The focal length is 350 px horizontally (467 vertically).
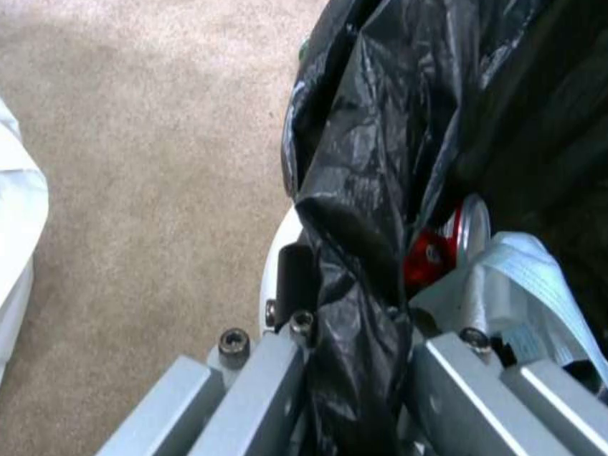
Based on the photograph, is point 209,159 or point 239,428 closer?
point 239,428

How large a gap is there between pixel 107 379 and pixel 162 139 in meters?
0.339

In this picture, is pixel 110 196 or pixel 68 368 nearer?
pixel 68 368

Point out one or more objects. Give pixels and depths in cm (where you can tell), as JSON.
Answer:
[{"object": "blue tissue", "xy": [526, 282], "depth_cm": 17.0}, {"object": "crushed red can", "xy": [447, 248]}]

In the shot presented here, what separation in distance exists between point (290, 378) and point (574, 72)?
0.585 feet

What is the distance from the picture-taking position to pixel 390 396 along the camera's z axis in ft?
0.283

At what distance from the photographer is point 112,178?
1.870 ft

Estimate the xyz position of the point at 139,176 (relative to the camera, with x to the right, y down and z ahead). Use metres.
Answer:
(-0.276, -0.065, 0.580)

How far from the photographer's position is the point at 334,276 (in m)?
0.095

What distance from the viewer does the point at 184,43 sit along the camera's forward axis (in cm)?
79.9

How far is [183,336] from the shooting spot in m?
0.456

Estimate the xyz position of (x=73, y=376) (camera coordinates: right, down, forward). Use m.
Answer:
(-0.277, 0.134, 0.409)

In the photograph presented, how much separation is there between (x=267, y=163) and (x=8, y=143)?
38.6cm

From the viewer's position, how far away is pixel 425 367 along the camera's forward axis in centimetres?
9.0

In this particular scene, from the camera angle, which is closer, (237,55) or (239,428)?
(239,428)

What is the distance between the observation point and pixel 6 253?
342 millimetres

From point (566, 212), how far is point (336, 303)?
0.186 metres

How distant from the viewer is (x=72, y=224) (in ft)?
1.691
